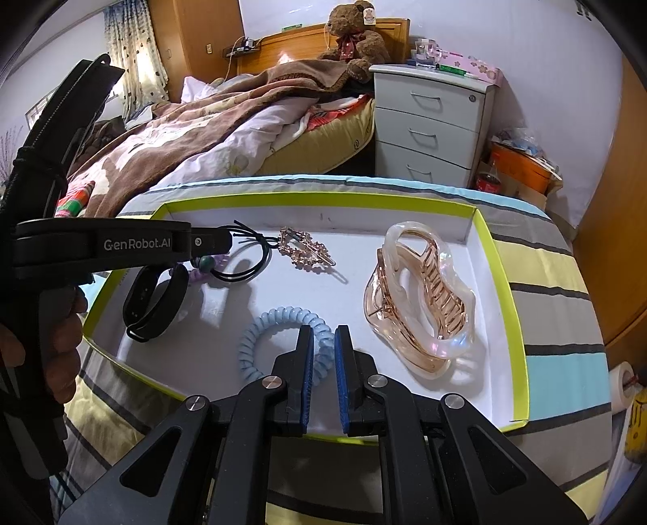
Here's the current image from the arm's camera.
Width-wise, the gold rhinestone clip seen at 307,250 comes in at 2 cm.
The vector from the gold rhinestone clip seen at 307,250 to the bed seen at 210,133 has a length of 69 cm.
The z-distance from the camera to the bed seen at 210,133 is 62 cm.
